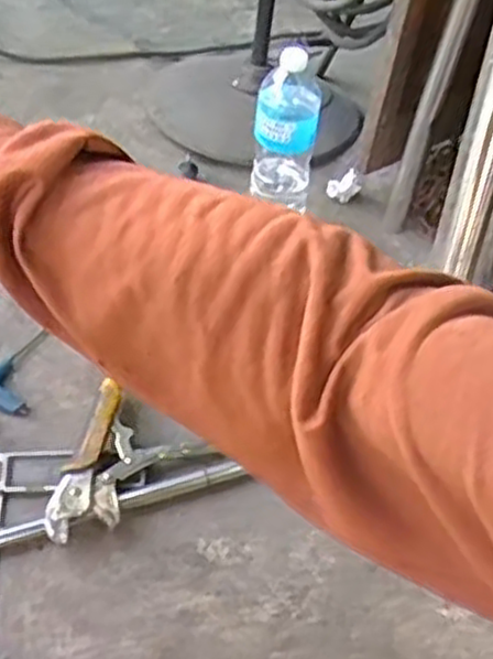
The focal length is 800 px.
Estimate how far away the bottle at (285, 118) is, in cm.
104.3
